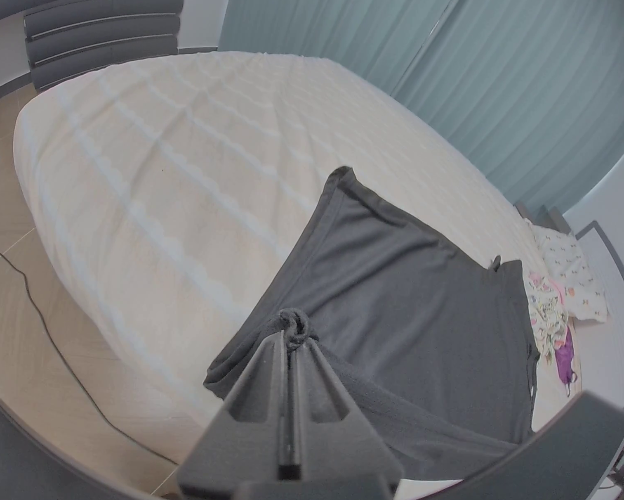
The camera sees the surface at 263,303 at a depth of 0.18 m.
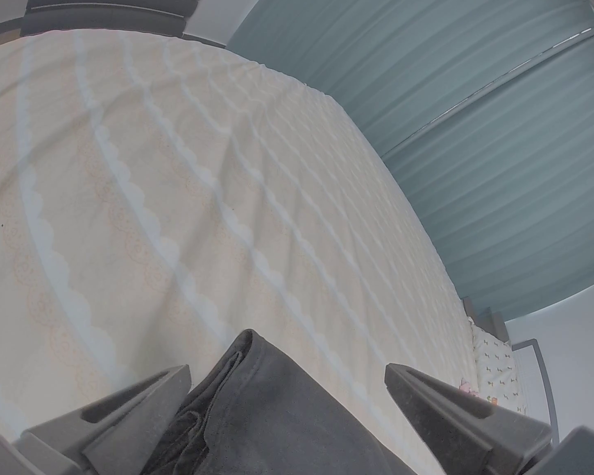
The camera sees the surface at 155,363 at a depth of 0.11 m.
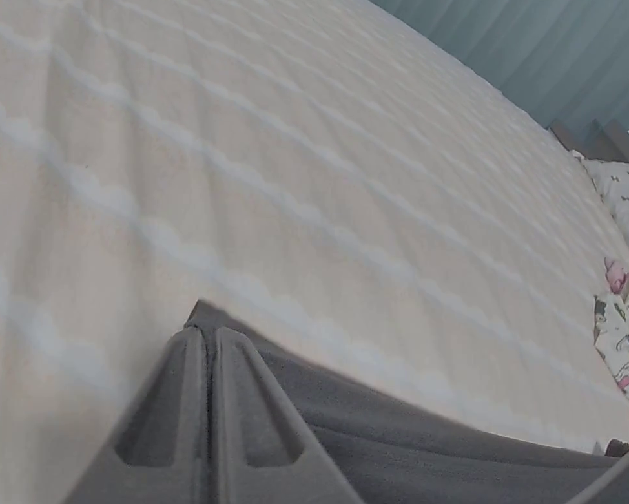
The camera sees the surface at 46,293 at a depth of 0.12 m.
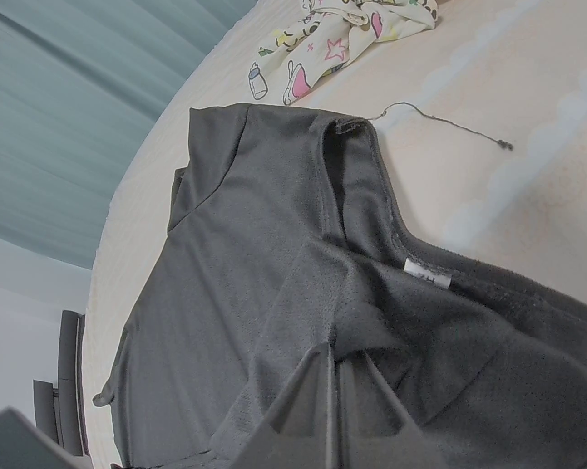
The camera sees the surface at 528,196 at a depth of 0.07 m.
